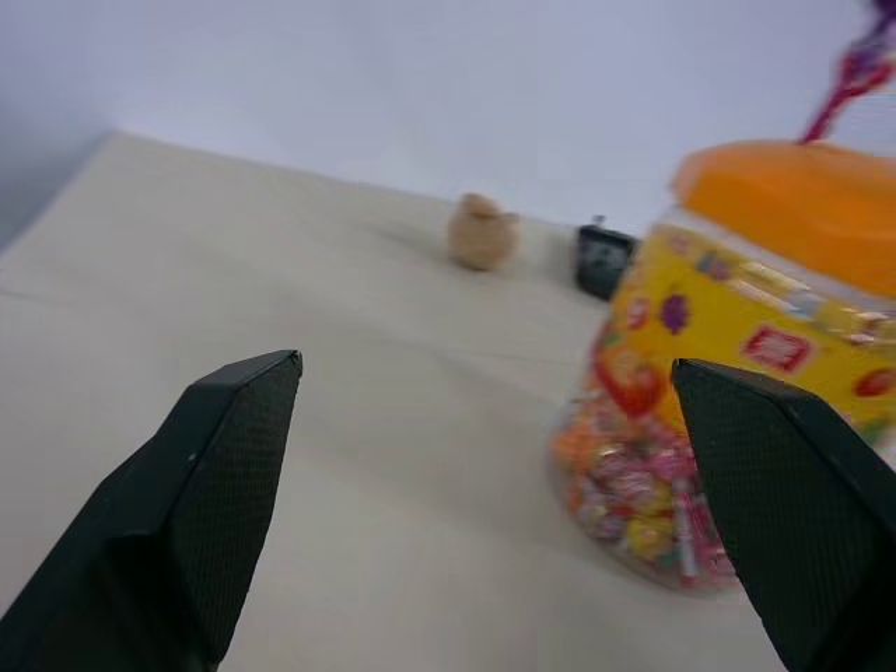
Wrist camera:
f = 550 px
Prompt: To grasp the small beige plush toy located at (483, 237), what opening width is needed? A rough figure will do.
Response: 7 cm wide.

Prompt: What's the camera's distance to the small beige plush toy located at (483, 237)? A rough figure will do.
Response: The small beige plush toy located at (483, 237) sits about 53 cm away.

